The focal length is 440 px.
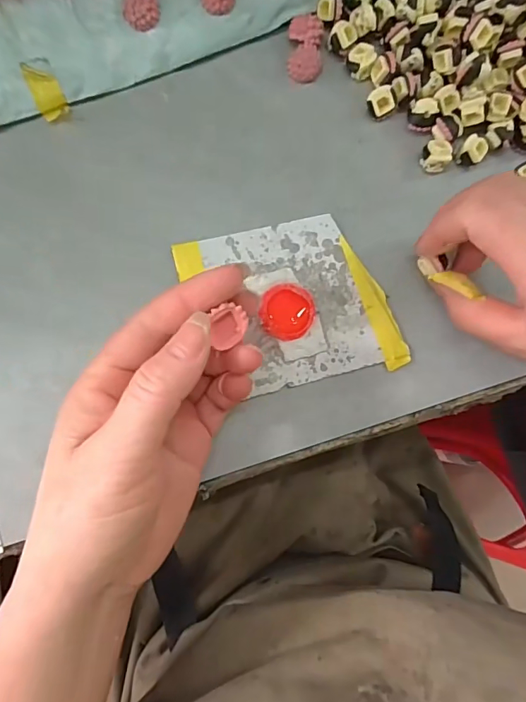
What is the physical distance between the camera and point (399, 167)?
0.268 meters

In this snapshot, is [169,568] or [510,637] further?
[169,568]

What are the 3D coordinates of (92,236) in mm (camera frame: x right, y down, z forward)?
(-92, -61, 235)

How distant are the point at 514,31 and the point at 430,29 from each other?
5.0 cm

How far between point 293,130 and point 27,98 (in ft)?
0.480

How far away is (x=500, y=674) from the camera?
189 mm

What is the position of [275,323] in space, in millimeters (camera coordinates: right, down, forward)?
(6, -14, 236)

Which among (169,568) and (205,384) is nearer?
(205,384)

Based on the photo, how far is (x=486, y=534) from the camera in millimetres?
1038

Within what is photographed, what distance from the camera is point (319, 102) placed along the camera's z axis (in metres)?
0.267

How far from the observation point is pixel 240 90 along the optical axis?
259 millimetres

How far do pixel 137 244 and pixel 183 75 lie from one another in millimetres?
102

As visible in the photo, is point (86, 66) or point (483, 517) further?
point (483, 517)

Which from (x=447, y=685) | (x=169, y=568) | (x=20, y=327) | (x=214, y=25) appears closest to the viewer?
(x=447, y=685)

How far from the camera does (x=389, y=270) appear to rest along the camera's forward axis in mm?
257

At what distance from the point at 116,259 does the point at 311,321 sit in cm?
11.0

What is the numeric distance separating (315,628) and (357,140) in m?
0.283

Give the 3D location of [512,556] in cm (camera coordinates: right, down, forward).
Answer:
(44.3, 36.6, 80.0)

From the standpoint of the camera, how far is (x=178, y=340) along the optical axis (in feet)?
0.564

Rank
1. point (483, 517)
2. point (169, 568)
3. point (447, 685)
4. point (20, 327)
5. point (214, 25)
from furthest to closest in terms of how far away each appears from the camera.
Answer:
point (483, 517) > point (169, 568) > point (214, 25) > point (20, 327) > point (447, 685)

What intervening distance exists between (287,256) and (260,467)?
0.386 ft

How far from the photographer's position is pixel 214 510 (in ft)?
1.119

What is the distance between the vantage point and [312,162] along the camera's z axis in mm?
262
